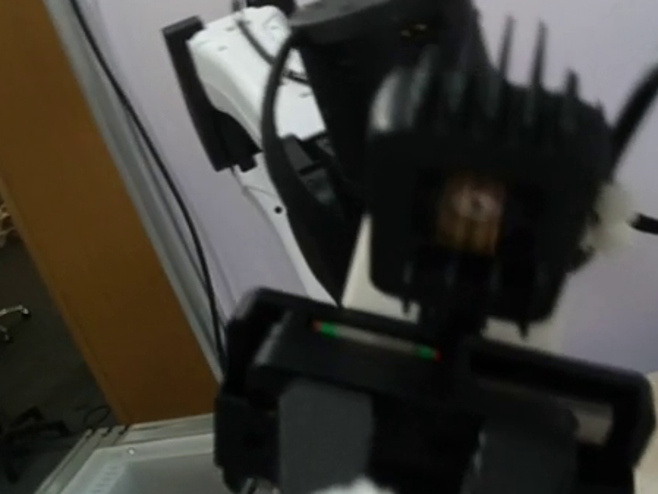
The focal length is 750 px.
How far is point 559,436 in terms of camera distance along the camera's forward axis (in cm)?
14.4

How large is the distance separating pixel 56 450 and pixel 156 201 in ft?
7.667

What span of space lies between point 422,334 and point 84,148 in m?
1.368

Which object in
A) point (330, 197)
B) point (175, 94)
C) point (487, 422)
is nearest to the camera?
point (487, 422)

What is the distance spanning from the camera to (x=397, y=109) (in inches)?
4.14

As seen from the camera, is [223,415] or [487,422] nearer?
[487,422]

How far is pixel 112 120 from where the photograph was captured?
2.399 feet

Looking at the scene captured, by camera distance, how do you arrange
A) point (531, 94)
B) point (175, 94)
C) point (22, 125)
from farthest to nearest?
point (22, 125) > point (175, 94) > point (531, 94)

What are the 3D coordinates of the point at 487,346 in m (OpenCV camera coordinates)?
(0.035, 0.022, 0.165)

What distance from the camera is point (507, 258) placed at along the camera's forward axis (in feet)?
0.397

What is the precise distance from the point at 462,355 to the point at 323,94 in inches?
3.63

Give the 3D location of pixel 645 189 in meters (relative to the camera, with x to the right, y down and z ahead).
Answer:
(0.290, -0.051, 0.650)

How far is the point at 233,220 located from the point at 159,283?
0.811 m

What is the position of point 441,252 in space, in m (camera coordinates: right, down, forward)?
(0.019, 0.001, 0.125)

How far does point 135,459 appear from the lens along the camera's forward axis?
0.882 m

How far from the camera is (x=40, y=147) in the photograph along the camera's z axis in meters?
1.438

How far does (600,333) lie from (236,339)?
62.5 centimetres

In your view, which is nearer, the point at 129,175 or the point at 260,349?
the point at 260,349

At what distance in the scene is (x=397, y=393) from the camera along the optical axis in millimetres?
149

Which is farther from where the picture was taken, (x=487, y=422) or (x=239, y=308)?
(x=239, y=308)

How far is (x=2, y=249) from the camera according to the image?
19.435 feet

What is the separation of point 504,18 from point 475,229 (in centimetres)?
55.1

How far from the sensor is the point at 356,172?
0.223 meters
